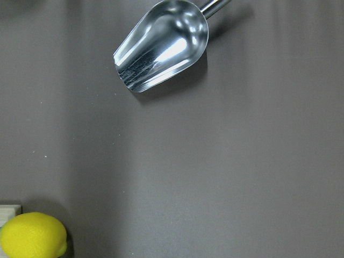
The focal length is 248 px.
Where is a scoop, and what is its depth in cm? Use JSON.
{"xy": [161, 46], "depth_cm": 34.7}
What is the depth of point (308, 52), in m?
0.37
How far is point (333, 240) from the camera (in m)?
0.37
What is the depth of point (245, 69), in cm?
37.5
